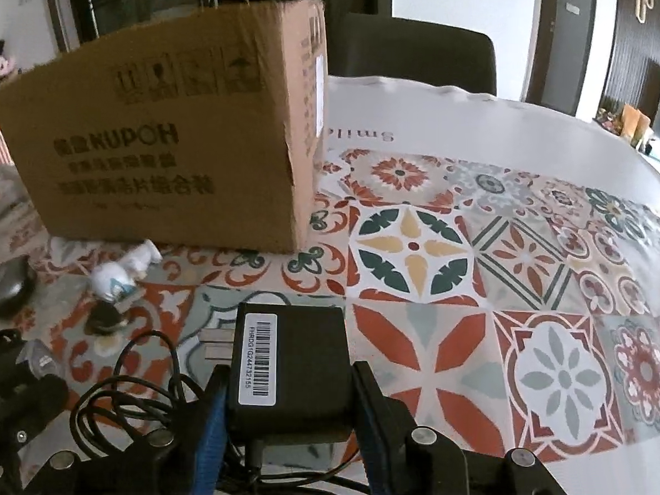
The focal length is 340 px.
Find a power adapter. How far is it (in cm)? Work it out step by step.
Position in the image: (291, 374)
Edges: (231, 375), (351, 380)
Apparent size = √((351 - 231)² + (380 - 375)²) = 120 px
Actual size ≈ 3.9 cm
Distance = focal length × actual size / apparent size = 340 × 3.9 / 120 = 11.1 cm
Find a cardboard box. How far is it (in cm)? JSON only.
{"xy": [174, 131], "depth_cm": 16.2}
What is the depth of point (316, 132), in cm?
21.1
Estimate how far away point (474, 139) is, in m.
0.341
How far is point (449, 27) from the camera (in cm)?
53.8
